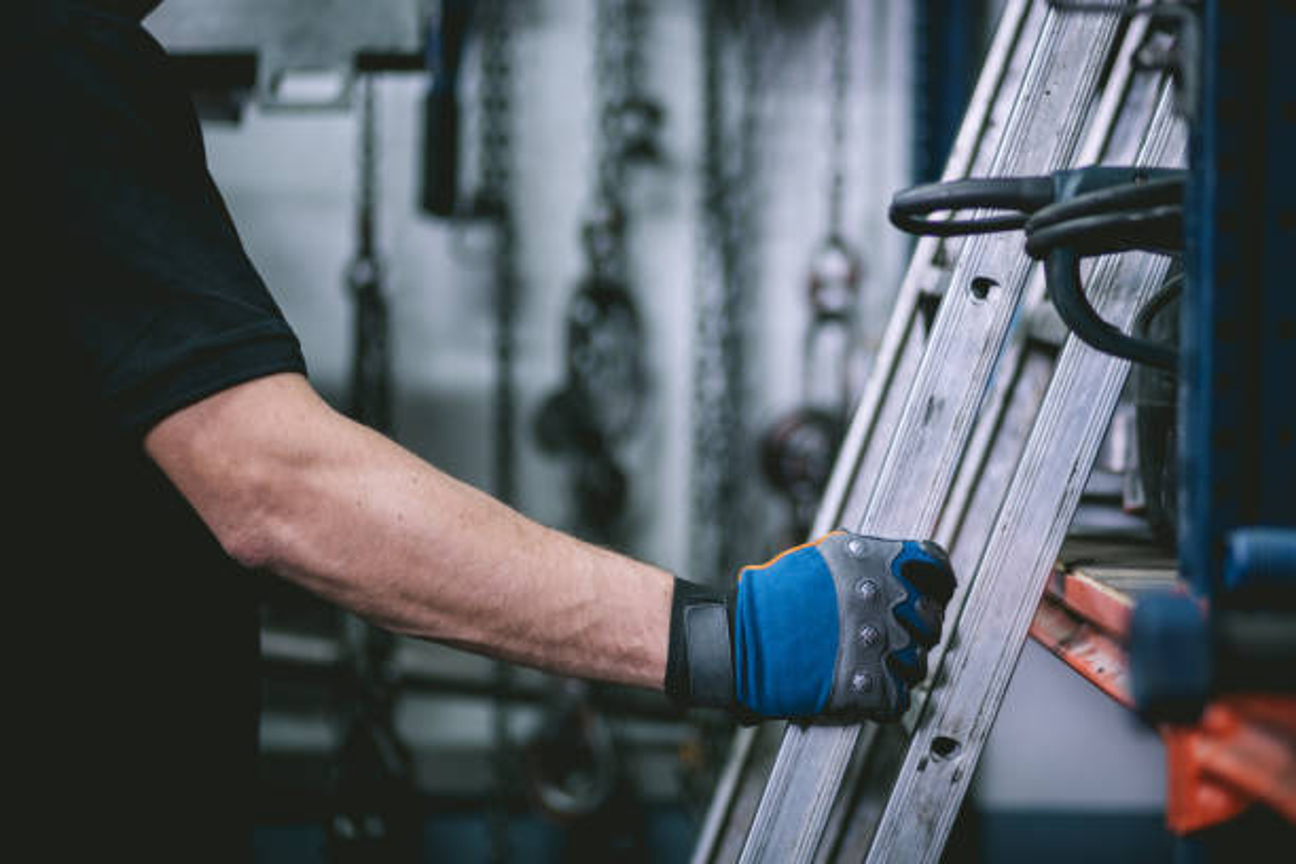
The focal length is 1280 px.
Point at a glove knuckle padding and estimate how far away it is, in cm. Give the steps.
Pixel: (869, 623)
Opposite edges: (867, 536), (871, 714)
Size in the image = √((871 - 867)² + (714 - 536)²) = 178 px
True size ≈ 9.9 cm
Distance from the camera = focal length × true size / size in the image = 1280 × 9.9 / 178 = 71.2 cm
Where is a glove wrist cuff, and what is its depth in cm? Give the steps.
Pixel: (699, 649)
Opposite edges: (693, 583), (702, 706)
Size in the image = √((702 - 693)² + (706 - 583)²) = 123 px
True size ≈ 6.9 cm
Distance from the camera = focal length × true size / size in the image = 1280 × 6.9 / 123 = 71.8 cm
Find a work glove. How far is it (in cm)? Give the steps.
Pixel: (814, 632)
Opposite edges: (668, 668), (951, 594)
Size in the image = √((951 - 668)² + (668 - 594)²) = 293 px
True size ≈ 16.4 cm
Distance from the camera = focal length × true size / size in the image = 1280 × 16.4 / 293 = 71.6 cm
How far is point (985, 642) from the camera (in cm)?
73.6
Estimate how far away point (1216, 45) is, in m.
0.539
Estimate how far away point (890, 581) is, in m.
0.713
